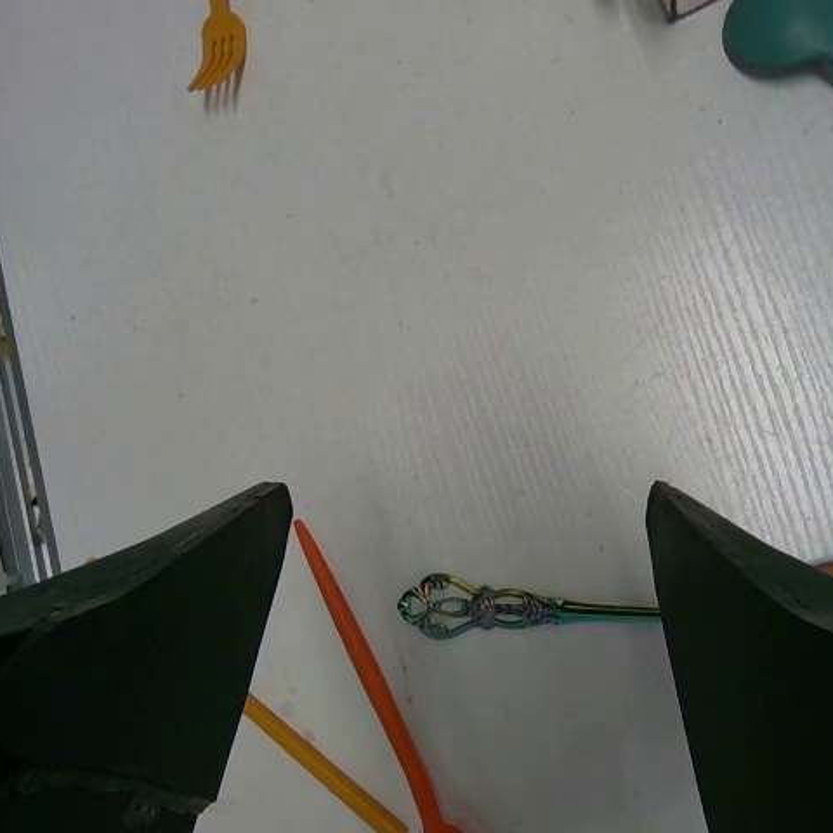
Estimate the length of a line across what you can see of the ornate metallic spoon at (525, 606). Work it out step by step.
Actual span ≈ 9.2 cm
Edge pixels: (398, 606), (632, 606)
Span in pixels = 632 - 398 = 234 px
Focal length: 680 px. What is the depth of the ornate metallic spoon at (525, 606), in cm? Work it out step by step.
Distance from the camera = focal length · actual span / span in pixels = 680 · 9.2 / 234 = 26.7 cm
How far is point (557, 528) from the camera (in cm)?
26.2
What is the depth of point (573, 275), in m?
0.269
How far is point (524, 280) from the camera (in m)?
0.274
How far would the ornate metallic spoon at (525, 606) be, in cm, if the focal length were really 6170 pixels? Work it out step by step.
Distance from the camera = focal length · actual span / span in pixels = 6170 · 9.2 / 234 = 242.6 cm
